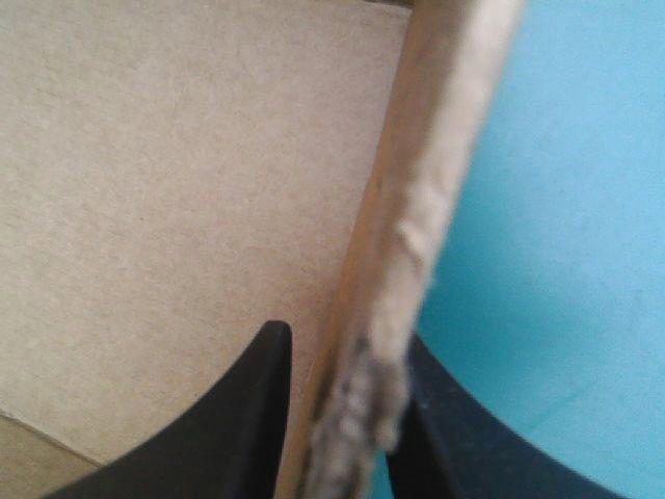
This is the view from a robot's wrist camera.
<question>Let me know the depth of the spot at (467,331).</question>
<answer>16.8 cm</answer>
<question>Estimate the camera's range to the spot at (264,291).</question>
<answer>17.5 cm</answer>
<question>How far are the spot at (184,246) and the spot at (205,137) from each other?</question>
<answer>3.9 cm</answer>
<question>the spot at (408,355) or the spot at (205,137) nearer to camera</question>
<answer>The spot at (408,355)</answer>
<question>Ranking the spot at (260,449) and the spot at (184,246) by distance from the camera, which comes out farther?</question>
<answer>The spot at (184,246)</answer>
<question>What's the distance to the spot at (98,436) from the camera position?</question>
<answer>19.0 cm</answer>
